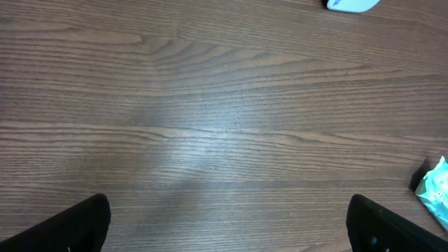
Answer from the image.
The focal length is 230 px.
Measured against the claw, the teal packet lies right.
Along where the gripper points, the separation between its tips and the teal packet is 0.21 metres.
